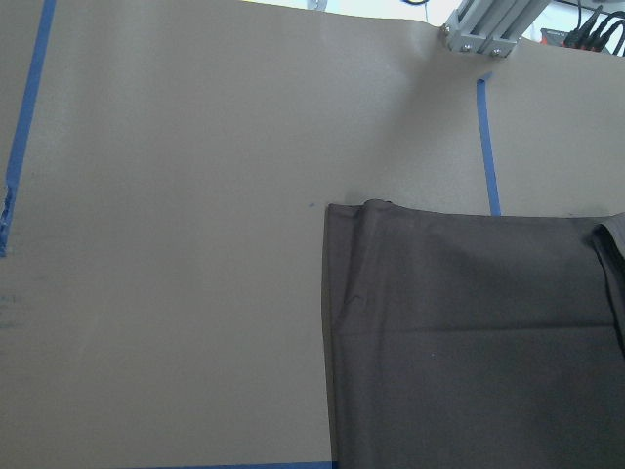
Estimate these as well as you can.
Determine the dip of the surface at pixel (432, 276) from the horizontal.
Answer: About 0 degrees
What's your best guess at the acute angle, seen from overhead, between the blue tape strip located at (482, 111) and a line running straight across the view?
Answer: About 88 degrees
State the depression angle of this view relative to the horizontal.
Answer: About 69 degrees
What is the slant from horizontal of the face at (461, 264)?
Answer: About 1 degree
